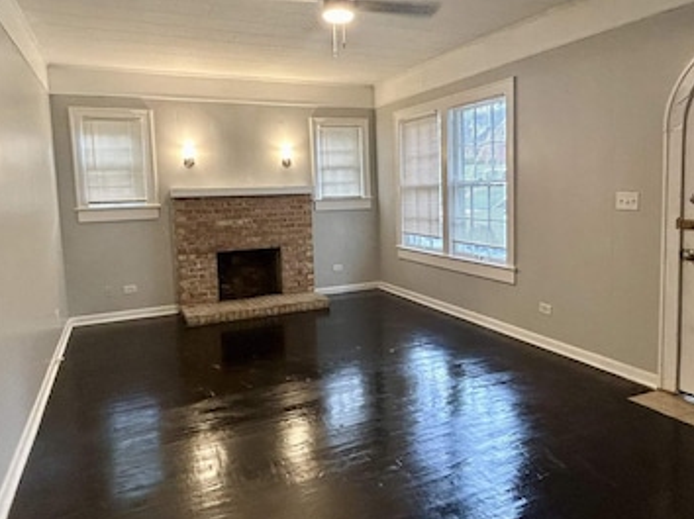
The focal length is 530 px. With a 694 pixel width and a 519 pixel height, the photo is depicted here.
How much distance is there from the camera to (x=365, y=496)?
236 cm

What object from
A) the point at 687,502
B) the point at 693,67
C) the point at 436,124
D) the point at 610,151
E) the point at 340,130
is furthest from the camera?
the point at 340,130

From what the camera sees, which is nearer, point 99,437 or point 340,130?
point 99,437

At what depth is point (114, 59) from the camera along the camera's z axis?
5.06m

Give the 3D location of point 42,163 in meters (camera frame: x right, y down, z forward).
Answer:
(-2.45, -0.79, 4.29)

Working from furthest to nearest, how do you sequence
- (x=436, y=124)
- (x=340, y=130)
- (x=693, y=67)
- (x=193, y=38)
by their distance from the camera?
(x=340, y=130) > (x=436, y=124) > (x=193, y=38) > (x=693, y=67)

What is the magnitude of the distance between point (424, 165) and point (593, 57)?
7.68 feet

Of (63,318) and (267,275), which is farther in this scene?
(267,275)

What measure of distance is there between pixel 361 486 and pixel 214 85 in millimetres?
4740

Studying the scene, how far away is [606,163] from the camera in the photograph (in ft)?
11.6

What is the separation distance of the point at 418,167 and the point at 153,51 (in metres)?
2.89

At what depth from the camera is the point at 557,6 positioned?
3685mm

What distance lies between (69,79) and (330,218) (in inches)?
123

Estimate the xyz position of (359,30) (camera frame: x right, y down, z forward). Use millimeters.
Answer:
(108, -1860, 4144)

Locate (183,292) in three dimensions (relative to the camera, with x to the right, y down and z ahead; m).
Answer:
(-1.77, 0.34, 5.80)

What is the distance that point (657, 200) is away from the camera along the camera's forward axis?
10.6 feet

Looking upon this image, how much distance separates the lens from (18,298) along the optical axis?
296 centimetres

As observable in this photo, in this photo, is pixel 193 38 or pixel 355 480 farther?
pixel 193 38

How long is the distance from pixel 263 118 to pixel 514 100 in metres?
2.99

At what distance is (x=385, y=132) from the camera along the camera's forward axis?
251 inches

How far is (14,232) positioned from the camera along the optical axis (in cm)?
299

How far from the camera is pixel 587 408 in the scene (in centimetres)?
312

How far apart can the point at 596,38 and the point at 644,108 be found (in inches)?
25.3
